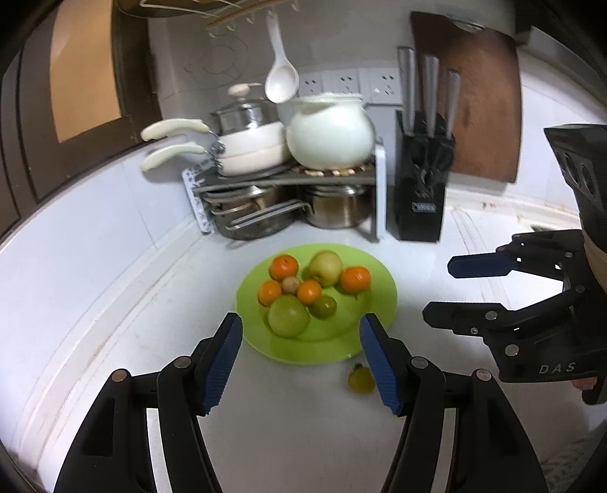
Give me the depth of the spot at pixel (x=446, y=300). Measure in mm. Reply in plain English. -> The distance from the camera to the spot at pixel (x=446, y=300) is 279 mm.
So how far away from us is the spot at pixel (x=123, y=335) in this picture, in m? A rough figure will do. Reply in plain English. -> Along the camera's viewing axis, the spot at pixel (x=123, y=335) is 0.30 m out.
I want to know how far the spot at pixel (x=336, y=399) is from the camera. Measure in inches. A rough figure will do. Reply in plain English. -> The estimated depth of the spot at pixel (x=336, y=399) from the camera is 8 in.
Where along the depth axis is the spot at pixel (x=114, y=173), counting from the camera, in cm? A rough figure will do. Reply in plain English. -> The distance between the lens and the spot at pixel (x=114, y=173) is 30 cm.
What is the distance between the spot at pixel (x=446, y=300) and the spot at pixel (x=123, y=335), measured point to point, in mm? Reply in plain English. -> Going straight from the spot at pixel (x=446, y=300) to the spot at pixel (x=123, y=335) covers 513 mm.
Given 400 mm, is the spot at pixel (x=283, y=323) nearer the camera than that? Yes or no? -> Yes.
